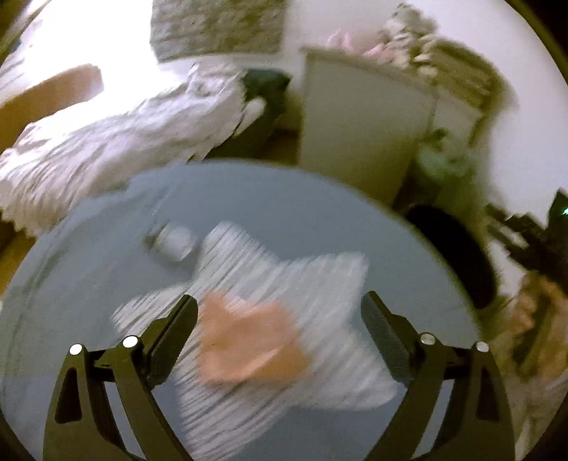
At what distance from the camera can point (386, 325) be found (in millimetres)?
78

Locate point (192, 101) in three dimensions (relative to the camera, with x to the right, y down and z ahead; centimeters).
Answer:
(-50.8, -79.3, 102.5)

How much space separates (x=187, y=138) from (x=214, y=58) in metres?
1.415

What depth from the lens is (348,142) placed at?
0.594 metres

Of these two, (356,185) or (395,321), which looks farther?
(356,185)

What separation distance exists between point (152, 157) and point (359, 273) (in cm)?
52.1

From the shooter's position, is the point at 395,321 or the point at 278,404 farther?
the point at 278,404

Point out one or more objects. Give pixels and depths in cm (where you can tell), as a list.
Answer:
- crumpled orange-pink scrap (249,344)
- white striped sheet (320,291): 18.4 cm
- black trash bin (458,255): 39.7 cm
- white cabinet (362,135): 56.5 cm
- small white bottle (174,241): 20.3 cm
- round grey-blue table (89,284)

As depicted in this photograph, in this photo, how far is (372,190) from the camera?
693mm

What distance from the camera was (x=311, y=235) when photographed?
0.227 meters

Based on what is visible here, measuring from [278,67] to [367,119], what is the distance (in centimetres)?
130.4

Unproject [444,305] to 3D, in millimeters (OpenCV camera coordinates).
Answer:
(176, 73, 177)

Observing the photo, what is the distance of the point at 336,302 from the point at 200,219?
0.162m

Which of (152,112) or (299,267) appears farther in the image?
(152,112)

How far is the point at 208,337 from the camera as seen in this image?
14.3 centimetres

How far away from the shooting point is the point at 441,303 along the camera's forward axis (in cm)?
17.8

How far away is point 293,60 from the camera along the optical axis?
1.273m

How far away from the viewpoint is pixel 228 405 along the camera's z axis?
0.113 metres
